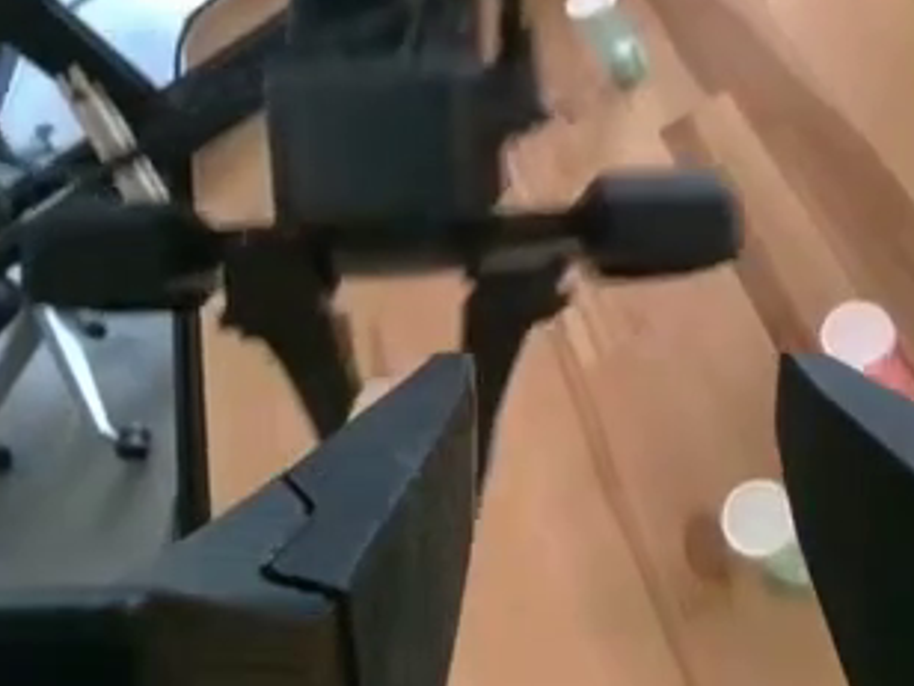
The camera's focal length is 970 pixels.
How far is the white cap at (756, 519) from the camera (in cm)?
32.8
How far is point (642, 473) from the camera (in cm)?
43.0
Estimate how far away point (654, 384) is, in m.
0.451
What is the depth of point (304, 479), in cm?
7.3
